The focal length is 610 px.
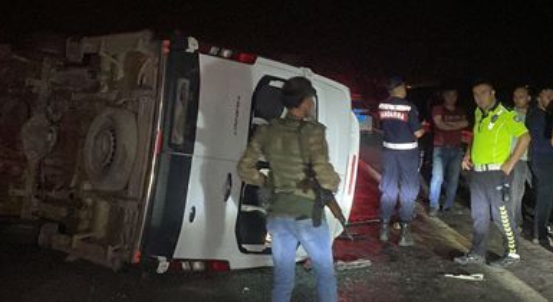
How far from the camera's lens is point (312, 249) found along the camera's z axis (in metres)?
3.86

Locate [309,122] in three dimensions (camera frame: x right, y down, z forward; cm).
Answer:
(21, -18, 384)

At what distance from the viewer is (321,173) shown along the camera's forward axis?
375 cm

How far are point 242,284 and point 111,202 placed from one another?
131 centimetres

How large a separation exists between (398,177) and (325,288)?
3253 millimetres

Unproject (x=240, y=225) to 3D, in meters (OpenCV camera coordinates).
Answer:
(-0.30, 0.61, 5.08)

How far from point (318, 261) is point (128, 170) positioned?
1.83 m

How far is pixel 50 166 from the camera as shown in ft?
19.2

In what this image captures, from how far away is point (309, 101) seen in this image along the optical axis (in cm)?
384

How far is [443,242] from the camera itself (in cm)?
706

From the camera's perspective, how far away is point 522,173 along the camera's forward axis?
7401 mm

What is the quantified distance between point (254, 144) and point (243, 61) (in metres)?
1.33

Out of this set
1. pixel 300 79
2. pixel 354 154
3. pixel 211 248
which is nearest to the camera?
pixel 300 79

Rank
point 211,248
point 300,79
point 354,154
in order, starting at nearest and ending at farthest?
point 300,79 → point 211,248 → point 354,154

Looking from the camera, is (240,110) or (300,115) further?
(240,110)

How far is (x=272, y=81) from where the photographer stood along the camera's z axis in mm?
5204

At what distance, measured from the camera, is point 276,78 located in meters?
5.23

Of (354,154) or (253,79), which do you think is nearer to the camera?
(253,79)

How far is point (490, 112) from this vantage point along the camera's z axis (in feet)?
19.7

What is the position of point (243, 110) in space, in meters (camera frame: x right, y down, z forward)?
(-0.27, -0.33, 4.97)

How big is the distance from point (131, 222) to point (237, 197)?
33.8 inches

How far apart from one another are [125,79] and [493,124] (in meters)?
3.50

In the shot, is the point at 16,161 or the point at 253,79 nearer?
the point at 253,79
